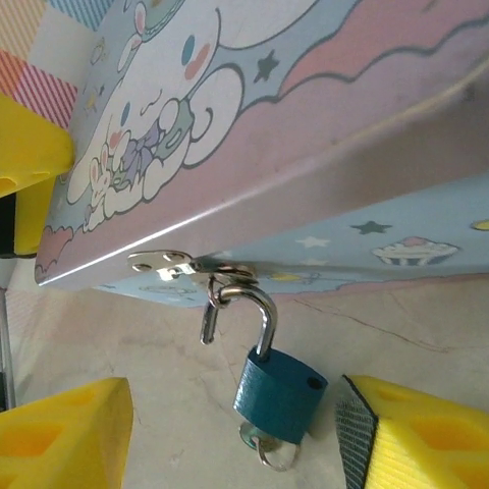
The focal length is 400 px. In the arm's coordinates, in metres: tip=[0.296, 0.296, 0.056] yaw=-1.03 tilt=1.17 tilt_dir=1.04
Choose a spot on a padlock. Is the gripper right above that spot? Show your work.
Padlock: pixel (280, 391)
Where the gripper would land: (349, 409)
Gap right in the image ≈ -0.010 m
Gap up in the image ≈ 0.003 m
Image right, in the arm's axes = (cos(yaw), sin(yaw)) = (cos(-1.03), sin(-1.03)) = (0.515, -0.857)
Image up, in the arm's axes = (-sin(yaw), cos(yaw)) = (0.857, 0.515)
Move = gap right × image right + gap up × image up = -0.010 × (0.515, -0.857) + 0.003 × (0.857, 0.515) = (-0.003, 0.010) m
Target = tip + move = (0.296, 0.296) + (-0.003, 0.010) = (0.293, 0.306) m
Length of the move = √((-0.003)² + 0.010²) = 0.010 m
Lined up (within 0.02 m)? 0.010 < 0.02, so yes
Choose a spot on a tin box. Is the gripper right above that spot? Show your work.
Tin box: pixel (334, 133)
Where the gripper would land: (349, 409)
Gap right in the image ≈ 0.054 m, after correcting for the viewing angle (in raw pixels, the point is left of the landing spot)
Gap up in the image ≈ 0.024 m
Image right, in the arm's axes = (cos(yaw), sin(yaw)) = (cos(-1.03), sin(-1.03)) = (0.515, -0.857)
Image up, in the arm's axes = (-sin(yaw), cos(yaw)) = (0.857, 0.515)
Move = gap right × image right + gap up × image up = 0.054 × (0.515, -0.857) + 0.024 × (0.857, 0.515) = (0.048, -0.034) m
Target = tip + move = (0.296, 0.296) + (0.048, -0.034) = (0.344, 0.262) m
Length of the move = √(0.048² + (-0.034)²) = 0.059 m
Lined up (within 0.02 m)? 0.059 ≥ 0.02, so no
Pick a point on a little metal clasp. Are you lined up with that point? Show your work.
Little metal clasp: pixel (166, 265)
Where the gripper would land: (349, 409)
Gap right in the image ≈ -0.006 m
Gap up in the image ≈ 0.031 m
Image right, in the arm's axes = (cos(yaw), sin(yaw)) = (cos(-1.03), sin(-1.03)) = (0.515, -0.857)
Image up, in the arm's axes = (-sin(yaw), cos(yaw)) = (0.857, 0.515)
Move = gap right × image right + gap up × image up = -0.006 × (0.515, -0.857) + 0.031 × (0.857, 0.515) = (0.023, 0.021) m
Target = tip + move = (0.296, 0.296) + (0.023, 0.021) = (0.319, 0.317) m
Length of the move = √(0.023² + 0.021²) = 0.031 m
Lined up (within 0.02 m)? 0.031 ≥ 0.02, so no
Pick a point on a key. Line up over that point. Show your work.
Key: pixel (265, 446)
Where the gripper would land: (349, 409)
Gap right in the image ≈ -0.032 m
Gap up in the image ≈ -0.010 m
Image right, in the arm's axes = (cos(yaw), sin(yaw)) = (cos(-1.03), sin(-1.03)) = (0.515, -0.857)
Image up, in the arm's axes = (-sin(yaw), cos(yaw)) = (0.857, 0.515)
Move = gap right × image right + gap up × image up = -0.032 × (0.515, -0.857) + (-0.010) × (0.857, 0.515) = (-0.025, 0.022) m
Target = tip + move = (0.296, 0.296) + (-0.025, 0.022) = (0.271, 0.318) m
Length of the move = √((-0.025)² + 0.022²) = 0.033 m
Lined up before the move (within 0.02 m)? 0.033 ≥ 0.02, so no
